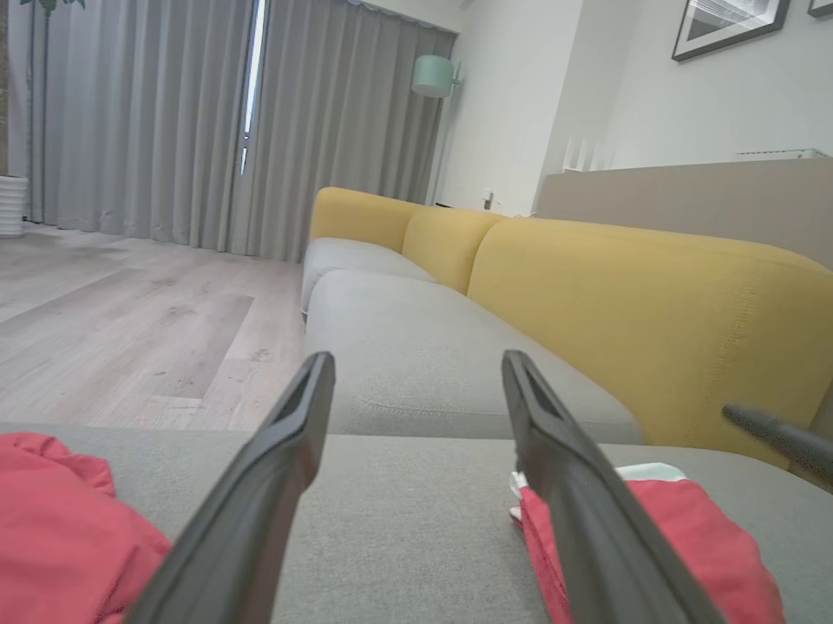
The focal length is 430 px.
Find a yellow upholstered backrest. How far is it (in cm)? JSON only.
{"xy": [698, 321], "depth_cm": 73.6}
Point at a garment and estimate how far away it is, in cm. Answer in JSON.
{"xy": [3, 540], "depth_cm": 18.4}
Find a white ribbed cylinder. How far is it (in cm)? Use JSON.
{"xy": [8, 189], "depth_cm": 231.3}
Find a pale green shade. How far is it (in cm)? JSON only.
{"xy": [432, 83], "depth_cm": 293.5}
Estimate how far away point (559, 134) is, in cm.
185.1
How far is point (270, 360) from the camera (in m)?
1.505
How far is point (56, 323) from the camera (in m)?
1.429
